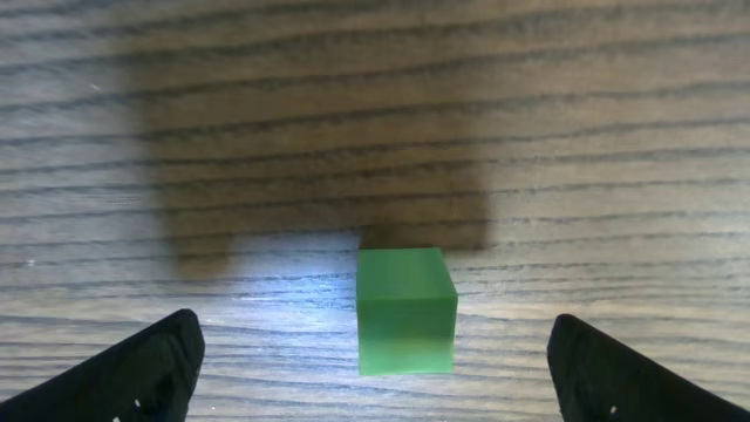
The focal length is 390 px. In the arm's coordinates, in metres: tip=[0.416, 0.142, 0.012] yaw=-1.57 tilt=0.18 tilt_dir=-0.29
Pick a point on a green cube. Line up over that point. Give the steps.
Green cube: at (407, 298)
Going straight down, the gripper lands at: (374, 331)
Offset right in the image ≈ 0.008 m
Offset up in the image ≈ 0.009 m
Image right, in the arm's axes = (cos(yaw), sin(yaw)) = (cos(-1.57), sin(-1.57)) = (0.001, -1.000)
Image up, in the arm's axes = (-sin(yaw), cos(yaw)) = (1.000, 0.001)
Move = offset right · image right + offset up · image up = 0.008 · (0.001, -1.000) + 0.009 · (1.000, 0.001) = (0.009, -0.008) m
New position = tip + move = (0.416, 0.142) + (0.009, -0.008) = (0.425, 0.134) m
Distance to move = √(0.009² + (-0.008)²) = 0.012 m
Lined up already (within 0.02 m)? 0.012 < 0.02, so yes
